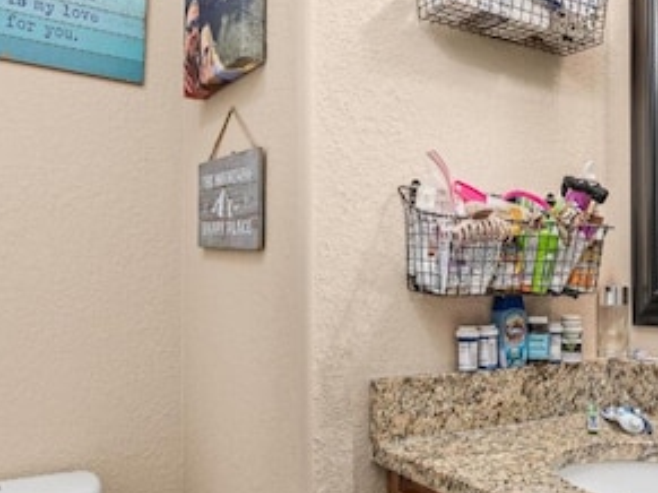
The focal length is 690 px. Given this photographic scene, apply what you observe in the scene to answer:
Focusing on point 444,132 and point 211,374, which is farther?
point 211,374

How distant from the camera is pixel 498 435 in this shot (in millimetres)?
1157

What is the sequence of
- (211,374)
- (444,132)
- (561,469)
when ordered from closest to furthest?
(561,469), (444,132), (211,374)

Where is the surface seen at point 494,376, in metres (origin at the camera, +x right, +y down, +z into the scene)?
(0.30, 0.24, 1.22)

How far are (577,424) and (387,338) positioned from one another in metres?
0.40

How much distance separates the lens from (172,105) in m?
1.75

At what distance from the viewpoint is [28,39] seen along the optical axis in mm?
1605

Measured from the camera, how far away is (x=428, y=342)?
1.21 m

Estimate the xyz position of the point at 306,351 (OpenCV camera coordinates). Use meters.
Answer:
(-0.03, 0.17, 1.13)

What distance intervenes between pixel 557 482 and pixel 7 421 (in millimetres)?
1175

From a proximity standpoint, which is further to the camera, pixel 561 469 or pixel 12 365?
pixel 12 365

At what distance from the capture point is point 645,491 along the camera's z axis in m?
1.03

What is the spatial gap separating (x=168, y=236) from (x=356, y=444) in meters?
0.81

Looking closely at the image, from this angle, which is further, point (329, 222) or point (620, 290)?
point (620, 290)

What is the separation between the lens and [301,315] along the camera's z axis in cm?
115

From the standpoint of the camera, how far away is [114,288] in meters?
1.68

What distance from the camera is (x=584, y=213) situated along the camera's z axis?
1.19 meters

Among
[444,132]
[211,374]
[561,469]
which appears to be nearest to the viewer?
[561,469]

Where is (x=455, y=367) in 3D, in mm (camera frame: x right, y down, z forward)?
(230, 217, 1219)

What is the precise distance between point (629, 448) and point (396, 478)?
39 cm

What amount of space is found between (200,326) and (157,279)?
0.57 feet

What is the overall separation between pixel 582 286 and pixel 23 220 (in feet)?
3.82

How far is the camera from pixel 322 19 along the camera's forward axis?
3.76ft
